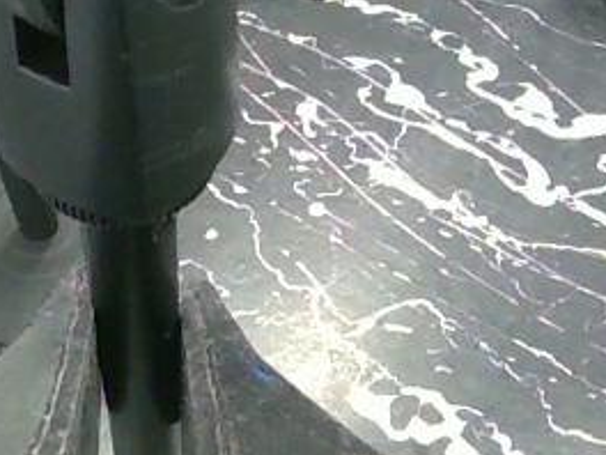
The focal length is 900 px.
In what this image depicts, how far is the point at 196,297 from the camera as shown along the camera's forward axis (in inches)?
5.08

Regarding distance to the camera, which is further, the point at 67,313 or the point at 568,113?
the point at 568,113

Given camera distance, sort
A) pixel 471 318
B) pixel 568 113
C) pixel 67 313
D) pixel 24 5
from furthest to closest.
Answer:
1. pixel 568 113
2. pixel 471 318
3. pixel 67 313
4. pixel 24 5

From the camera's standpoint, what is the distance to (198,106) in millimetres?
88

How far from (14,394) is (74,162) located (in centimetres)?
2.5

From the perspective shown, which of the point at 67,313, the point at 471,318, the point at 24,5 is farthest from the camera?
the point at 471,318

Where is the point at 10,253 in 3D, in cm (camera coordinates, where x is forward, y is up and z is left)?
(36.7, -1.1, 12.3)

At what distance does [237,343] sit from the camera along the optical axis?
0.11 m

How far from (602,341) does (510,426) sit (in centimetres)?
5.6

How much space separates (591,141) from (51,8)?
1.311 feet

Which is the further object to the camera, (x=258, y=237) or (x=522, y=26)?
(x=522, y=26)

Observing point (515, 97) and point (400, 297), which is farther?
point (515, 97)

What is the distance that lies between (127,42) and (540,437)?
0.32m

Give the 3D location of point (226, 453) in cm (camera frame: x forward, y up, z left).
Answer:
(7.9, -2.0, 0.7)

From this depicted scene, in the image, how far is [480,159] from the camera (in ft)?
1.42

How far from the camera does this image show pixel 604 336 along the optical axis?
0.39 meters

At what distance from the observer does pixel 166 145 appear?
88 mm

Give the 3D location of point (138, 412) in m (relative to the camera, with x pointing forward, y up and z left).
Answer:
(0.122, -0.025, 0.022)

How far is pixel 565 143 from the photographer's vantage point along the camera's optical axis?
0.44 meters

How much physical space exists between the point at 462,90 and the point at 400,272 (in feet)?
0.35

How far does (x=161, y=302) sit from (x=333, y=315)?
0.28m

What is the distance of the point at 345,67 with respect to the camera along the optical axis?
1.499 ft

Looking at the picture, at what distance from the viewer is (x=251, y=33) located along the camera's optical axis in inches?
18.30
